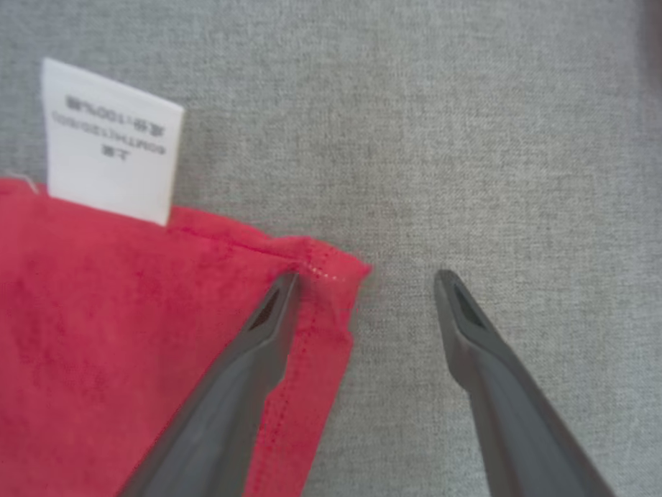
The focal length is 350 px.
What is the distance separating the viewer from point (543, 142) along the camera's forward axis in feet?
0.351

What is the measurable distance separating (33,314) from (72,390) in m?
0.023

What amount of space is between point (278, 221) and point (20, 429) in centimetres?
9.2

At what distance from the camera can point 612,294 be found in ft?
0.340

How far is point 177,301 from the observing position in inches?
4.12

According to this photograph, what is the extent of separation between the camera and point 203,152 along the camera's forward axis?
10.9 centimetres

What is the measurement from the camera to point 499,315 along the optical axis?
0.104 meters

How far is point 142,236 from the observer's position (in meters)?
0.103

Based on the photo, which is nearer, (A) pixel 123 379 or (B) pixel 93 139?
(B) pixel 93 139

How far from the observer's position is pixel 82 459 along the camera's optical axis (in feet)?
0.337

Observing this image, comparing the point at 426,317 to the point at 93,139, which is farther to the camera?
the point at 426,317

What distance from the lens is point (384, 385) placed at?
4.14 inches

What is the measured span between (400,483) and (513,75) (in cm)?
13.6

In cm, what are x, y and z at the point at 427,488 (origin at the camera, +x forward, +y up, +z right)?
(10.5, -7.7, 3.0)

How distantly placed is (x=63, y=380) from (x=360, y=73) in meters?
0.122

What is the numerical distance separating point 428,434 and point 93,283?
0.107 metres

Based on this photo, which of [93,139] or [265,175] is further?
[265,175]

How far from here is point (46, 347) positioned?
0.103m

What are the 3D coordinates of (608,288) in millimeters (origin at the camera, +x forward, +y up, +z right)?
(104, -13, 91)

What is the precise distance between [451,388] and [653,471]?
3.32 inches

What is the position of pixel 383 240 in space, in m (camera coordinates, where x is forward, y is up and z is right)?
(0.106, 0.003, 0.016)
